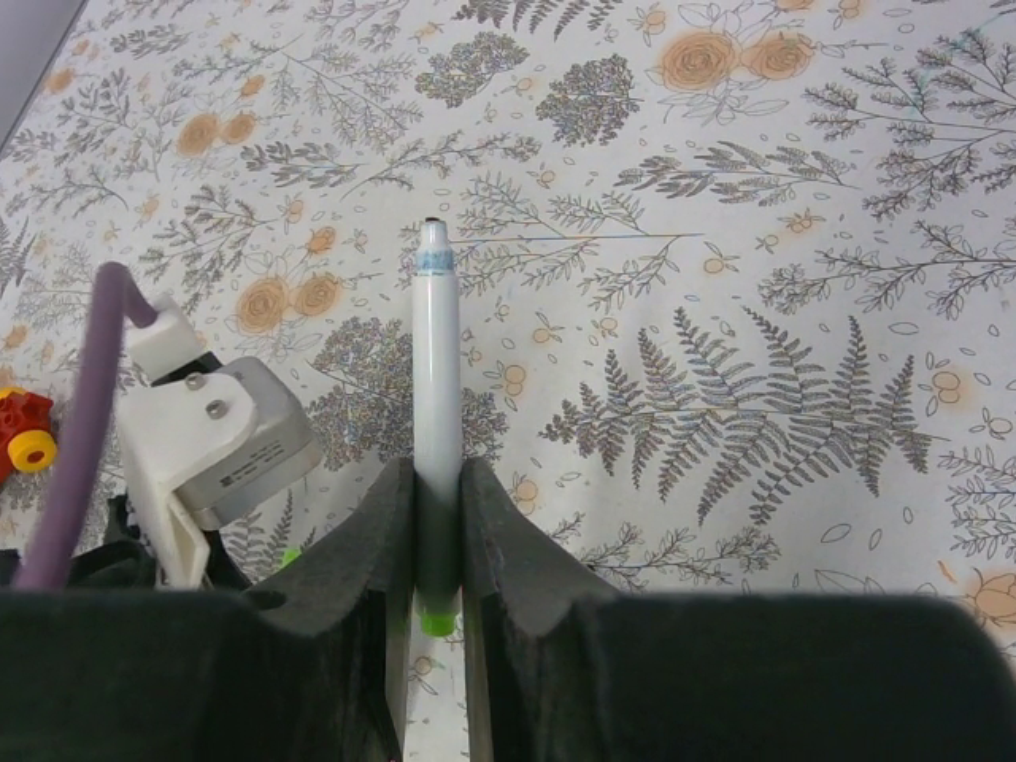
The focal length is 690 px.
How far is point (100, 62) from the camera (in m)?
0.619
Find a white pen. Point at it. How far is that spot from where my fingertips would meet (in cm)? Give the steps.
Where the fingertips would meet: at (437, 473), depth ≈ 14.9 cm
White pen: at (437, 384), depth ≈ 13.1 cm
Ahead = object depth − fingertip depth = 13.1 − 14.9 = -1.8 cm
Right of the fingertips ≈ 0.0 cm
Down from the fingertips ≈ -1.9 cm
Total distance = √(ahead² + right² + down²) = √((-1.8)² + 0.0² + (-1.9)²) = 2.6 cm
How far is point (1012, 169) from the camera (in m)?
0.290
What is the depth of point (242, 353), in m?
0.426
